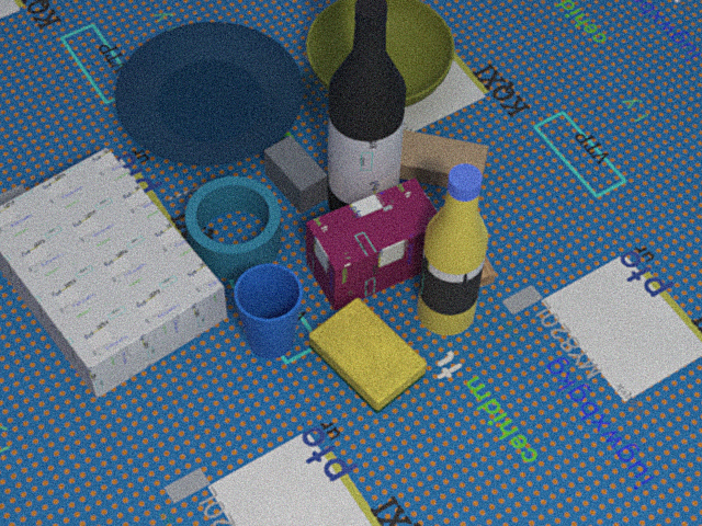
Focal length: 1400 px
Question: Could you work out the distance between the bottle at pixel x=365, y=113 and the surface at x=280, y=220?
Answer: about 0.17 m

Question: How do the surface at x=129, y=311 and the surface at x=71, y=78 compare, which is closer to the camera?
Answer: the surface at x=129, y=311

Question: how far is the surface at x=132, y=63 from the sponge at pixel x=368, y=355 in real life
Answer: about 0.47 m

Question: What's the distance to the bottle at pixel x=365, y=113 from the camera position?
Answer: about 1.34 m

